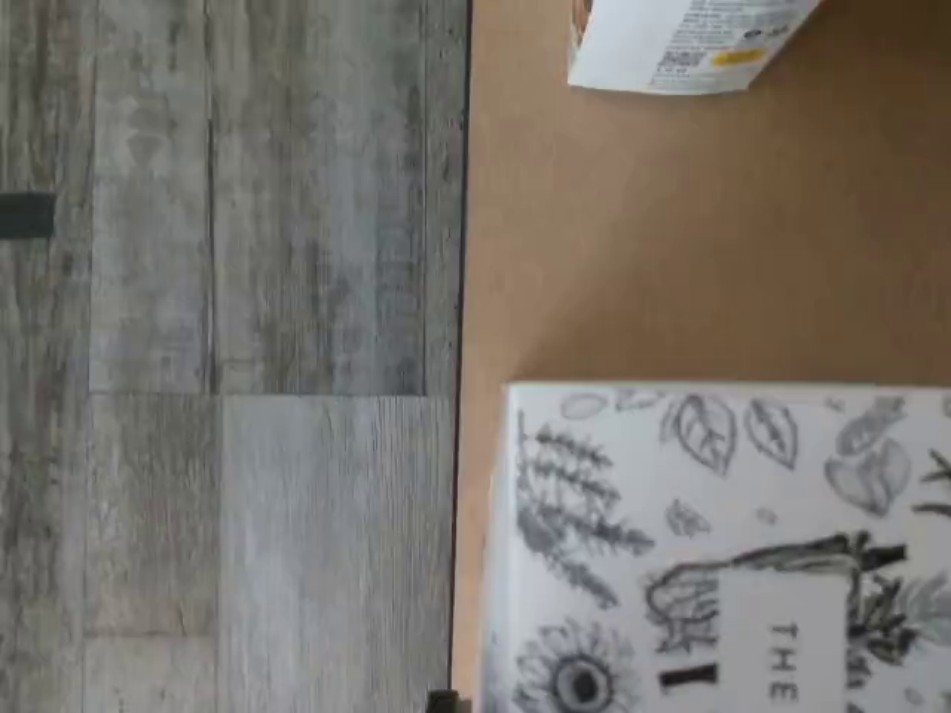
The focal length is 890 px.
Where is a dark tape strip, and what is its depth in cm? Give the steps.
Position in the image: (27, 214)
Edges: (27, 193), (27, 238)
Span in pixels = 238 - 193 = 45 px
Physical span ≈ 1.8 cm
Distance = focal length · physical span / span in pixels = 890 · 1.8 / 45 = 35.6 cm
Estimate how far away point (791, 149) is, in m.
0.292
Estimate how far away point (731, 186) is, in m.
0.292
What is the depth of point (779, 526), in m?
0.105
